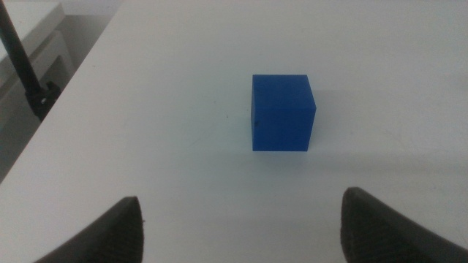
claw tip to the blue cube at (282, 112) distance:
15 cm
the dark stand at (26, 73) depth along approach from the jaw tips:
34 cm
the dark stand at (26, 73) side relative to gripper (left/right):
Left
